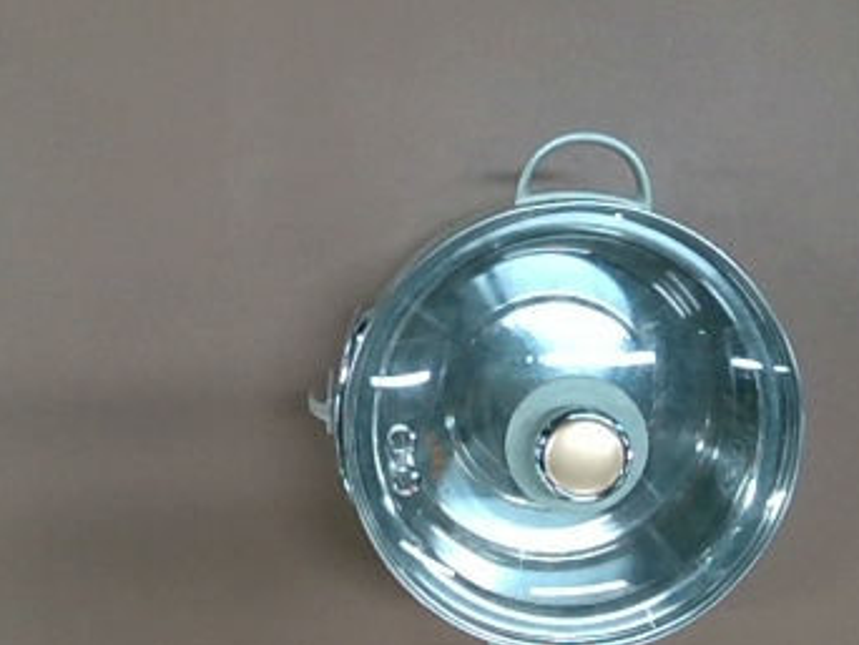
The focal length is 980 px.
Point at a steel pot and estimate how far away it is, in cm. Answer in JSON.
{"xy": [558, 410], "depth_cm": 46.7}
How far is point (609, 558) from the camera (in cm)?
58.1
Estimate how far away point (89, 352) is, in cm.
63.3
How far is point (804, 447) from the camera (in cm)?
64.0
